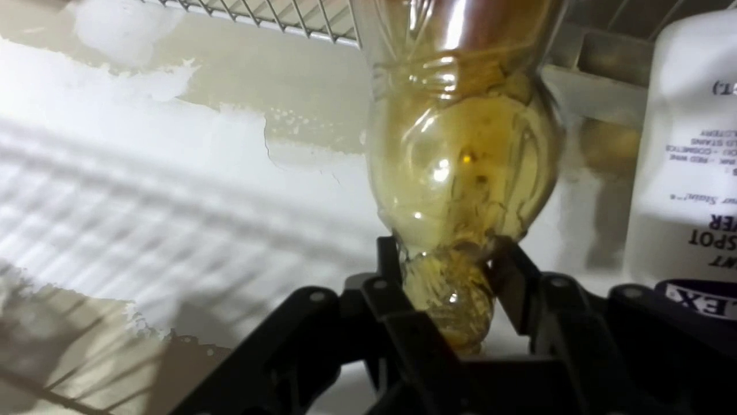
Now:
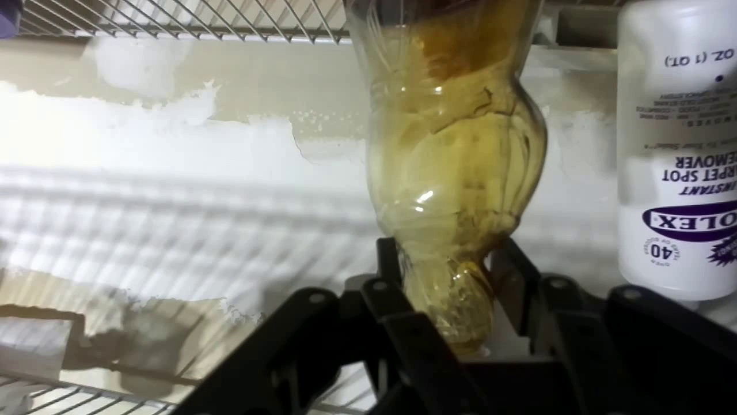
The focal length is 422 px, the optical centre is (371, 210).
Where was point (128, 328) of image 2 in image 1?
[7, 316]
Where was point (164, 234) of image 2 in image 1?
[88, 213]
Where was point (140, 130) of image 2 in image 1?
[98, 95]
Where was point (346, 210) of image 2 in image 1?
[303, 227]
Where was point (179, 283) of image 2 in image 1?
[86, 274]
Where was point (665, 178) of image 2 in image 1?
[693, 242]
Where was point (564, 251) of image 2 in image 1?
hidden
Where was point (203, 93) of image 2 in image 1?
[179, 70]
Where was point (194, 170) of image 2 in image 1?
[144, 148]
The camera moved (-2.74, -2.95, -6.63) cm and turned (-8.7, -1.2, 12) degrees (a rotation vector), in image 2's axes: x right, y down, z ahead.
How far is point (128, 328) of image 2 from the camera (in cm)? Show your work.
In image 1: (7, 316)
Lens distortion: small
With the camera's turn undone = (7, 316) rotated by (8.7, 1.2, -12) degrees = (57, 317)
Shift in x = 57 - 128 = -71 px
Pixels from centre = 57 - 371 = -314 px
Depth = (focal length * move right - pixels from centre * move ahead) / shift = (422 * (-2.74) - (-314) * (-6.63)) / (-71) = (-1156.28 - 2081.82) / (-71) = -3238.1 / (-71) = 45.6 cm
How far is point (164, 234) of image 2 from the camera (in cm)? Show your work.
In image 1: (88, 213)
Lens distortion: small
With the camera's turn undone = (88, 213) rotated by (8.7, 1.2, -12) degrees = (101, 207)
Shift in x = 101 - 164 = -63 px
Pixels from centre = 101 - 371 = -270 px
Depth = (focal length * move right - pixels from centre * move ahead) / shift = (422 * (-2.74) - (-270) * (-6.63)) / (-63) = (-1156.28 - 1790.1) / (-63) = -2946.38 / (-63) = 46.8 cm
